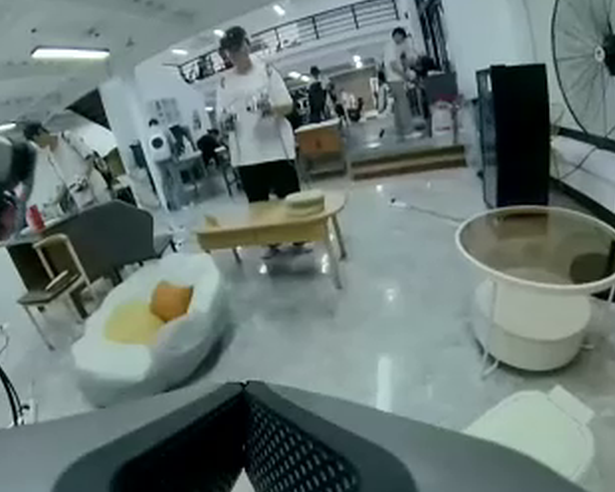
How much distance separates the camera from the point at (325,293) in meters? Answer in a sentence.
Relative to the camera, the point at (325,293) sits at a depth of 1.74 m.

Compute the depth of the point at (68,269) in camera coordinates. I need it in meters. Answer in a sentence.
Looking through the camera, the point at (68,269) is about 1.62 m away.

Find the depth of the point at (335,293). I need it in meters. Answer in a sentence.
The point at (335,293) lies at roughly 1.73 m from the camera.

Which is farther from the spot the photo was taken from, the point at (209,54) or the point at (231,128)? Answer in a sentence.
Comparing how far the point at (209,54) and the point at (231,128) are from the camera, the farther is the point at (209,54).

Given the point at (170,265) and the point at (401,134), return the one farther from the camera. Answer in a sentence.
In this photo, of the point at (170,265) and the point at (401,134), the more distant one is the point at (401,134).

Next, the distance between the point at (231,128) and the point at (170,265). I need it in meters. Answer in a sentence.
distance from the point at (231,128) to the point at (170,265) is roughly 1.07 m

